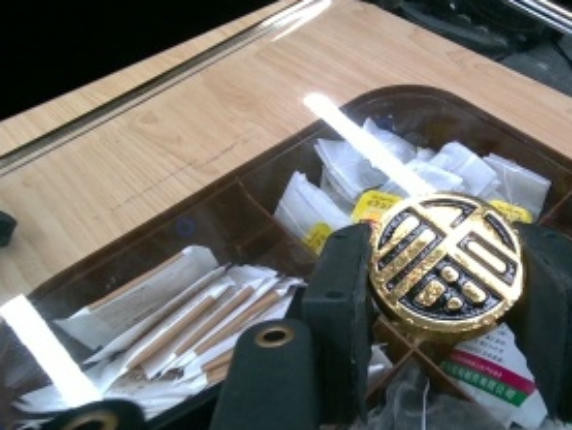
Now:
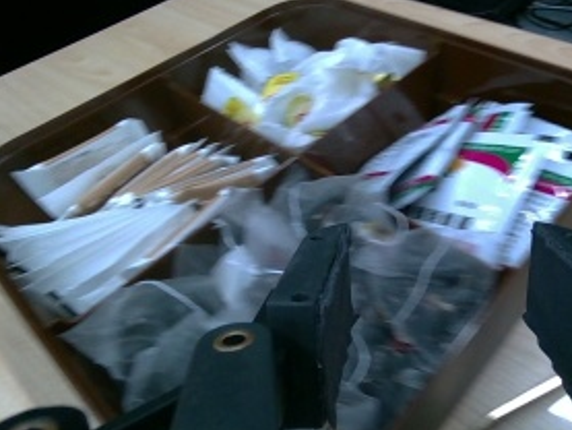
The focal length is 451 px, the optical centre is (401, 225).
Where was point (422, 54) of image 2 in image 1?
[547, 185]
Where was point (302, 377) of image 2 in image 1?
on the gripper
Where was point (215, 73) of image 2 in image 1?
[297, 180]
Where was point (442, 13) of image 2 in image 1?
[540, 88]
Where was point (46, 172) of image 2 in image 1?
[93, 317]
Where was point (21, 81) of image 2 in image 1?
[55, 117]
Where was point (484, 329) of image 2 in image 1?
out of view
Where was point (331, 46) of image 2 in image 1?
[431, 145]
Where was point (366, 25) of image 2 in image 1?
[481, 133]
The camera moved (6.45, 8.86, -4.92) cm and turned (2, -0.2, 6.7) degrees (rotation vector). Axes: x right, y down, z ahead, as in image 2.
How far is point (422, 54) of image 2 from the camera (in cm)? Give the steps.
In image 1: (547, 185)
Lens distortion: small
With the camera's turn undone = (547, 185) rotated by (-2, 0.2, -6.7) degrees = (544, 184)
Parallax in y = 184 - 54 = 130 px
Pixels from centre = 184 - 225 = -41 px
Depth = (focal length × move down - pixels from centre × move ahead) / parallax = (451 × 8.86 - (-41) × (-4.92)) / 130 = (3995.86 - 201.72) / 130 = 3794.14 / 130 = 29.2 cm
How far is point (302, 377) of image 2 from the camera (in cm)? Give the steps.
In image 1: it moves with the camera, so can't triangulate
Estimated depth ≈ 7.4 cm
